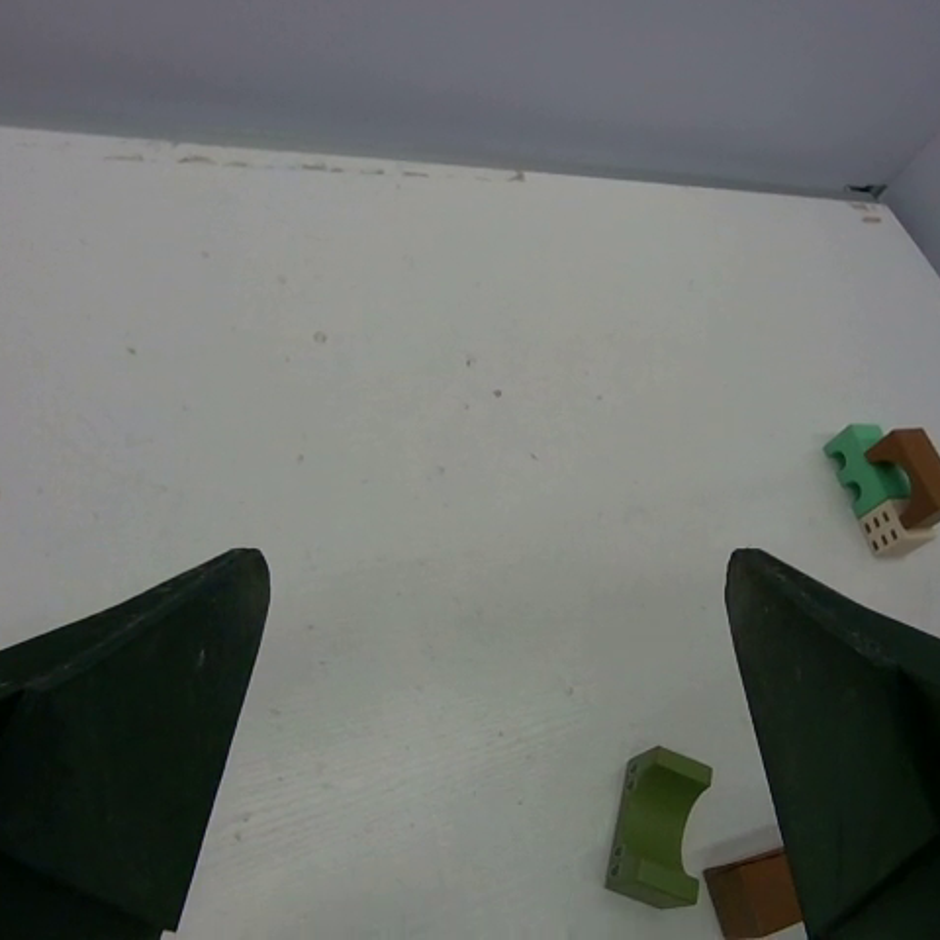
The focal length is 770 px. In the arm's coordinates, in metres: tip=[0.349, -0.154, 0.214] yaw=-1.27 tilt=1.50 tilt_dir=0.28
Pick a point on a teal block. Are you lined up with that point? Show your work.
Teal block: at (868, 480)
Where the gripper would land if lowered vertically: (330, 839)
Offset right in the image ≈ 0.324 m
Offset up in the image ≈ 0.244 m
Image right, in the arm's axes = (cos(yaw), sin(yaw)) = (cos(-1.27), sin(-1.27)) = (0.296, -0.955)
Image up, in the arm's axes = (-sin(yaw), cos(yaw)) = (0.955, 0.296)
Move = offset right · image right + offset up · image up = 0.324 · (0.296, -0.955) + 0.244 · (0.955, 0.296) = (0.329, -0.237) m
Goal = tip + move = (0.349, -0.154) + (0.329, -0.237) = (0.678, -0.391) m
Distance to move = √(0.329² + (-0.237)²) = 0.405 m
Lined up (within 0.02 m)? 0.405 ≥ 0.02, so no
